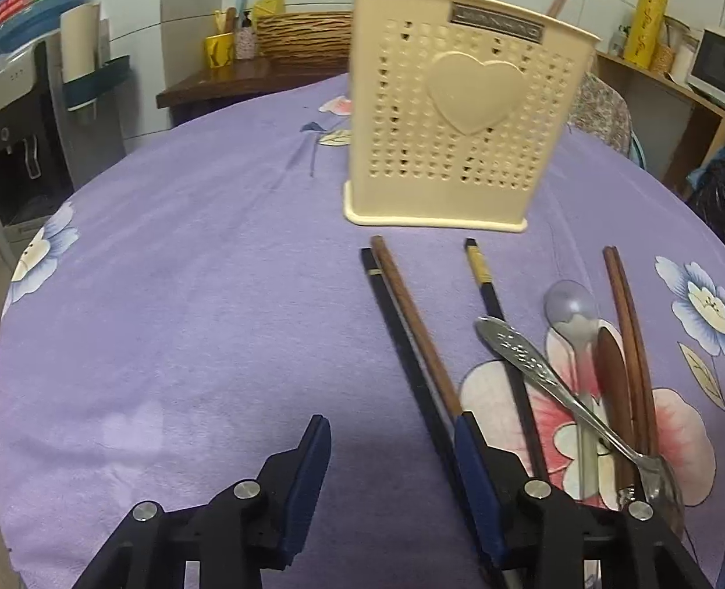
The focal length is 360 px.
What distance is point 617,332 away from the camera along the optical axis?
0.586 feet

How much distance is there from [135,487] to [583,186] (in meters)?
0.432

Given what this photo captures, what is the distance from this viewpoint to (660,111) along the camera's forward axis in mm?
778

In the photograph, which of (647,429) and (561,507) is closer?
(561,507)

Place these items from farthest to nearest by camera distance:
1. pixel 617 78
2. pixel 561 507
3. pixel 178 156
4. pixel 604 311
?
pixel 617 78 → pixel 178 156 → pixel 604 311 → pixel 561 507

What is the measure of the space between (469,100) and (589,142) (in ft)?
1.333

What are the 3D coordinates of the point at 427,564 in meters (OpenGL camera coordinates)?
(0.021, -0.095, -0.098)

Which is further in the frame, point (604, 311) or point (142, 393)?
point (604, 311)

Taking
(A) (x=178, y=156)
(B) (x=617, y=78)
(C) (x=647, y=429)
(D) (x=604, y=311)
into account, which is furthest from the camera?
(B) (x=617, y=78)

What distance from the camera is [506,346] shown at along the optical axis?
0.161m

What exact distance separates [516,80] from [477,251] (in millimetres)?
109

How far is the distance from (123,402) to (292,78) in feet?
2.356

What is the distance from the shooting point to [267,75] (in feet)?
2.135

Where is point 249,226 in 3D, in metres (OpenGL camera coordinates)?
(-0.075, 0.046, -0.228)

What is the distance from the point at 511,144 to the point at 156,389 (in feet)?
0.777

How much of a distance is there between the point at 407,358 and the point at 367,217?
0.110 m

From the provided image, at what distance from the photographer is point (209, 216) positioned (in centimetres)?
23.7

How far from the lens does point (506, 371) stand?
0.517 ft

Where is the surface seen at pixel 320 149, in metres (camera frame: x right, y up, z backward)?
(-0.041, 0.135, -0.312)

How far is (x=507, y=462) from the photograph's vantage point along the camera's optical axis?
0.274ft

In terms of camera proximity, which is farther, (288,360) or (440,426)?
(288,360)

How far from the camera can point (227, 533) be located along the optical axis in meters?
0.059

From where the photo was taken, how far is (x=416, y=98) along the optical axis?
17.4cm
